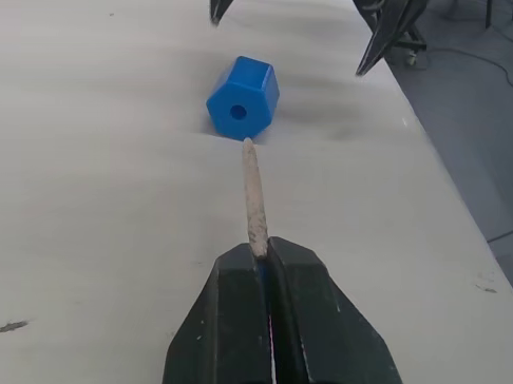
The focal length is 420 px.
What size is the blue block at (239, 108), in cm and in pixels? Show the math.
Real size: about 4.0 cm
Edges: (230, 137), (256, 60)
Size in the image = sqrt((256 - 230)^2 + (137 - 60)^2) = 81 px
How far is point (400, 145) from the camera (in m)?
0.209
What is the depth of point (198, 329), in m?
0.069
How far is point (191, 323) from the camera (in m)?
0.071
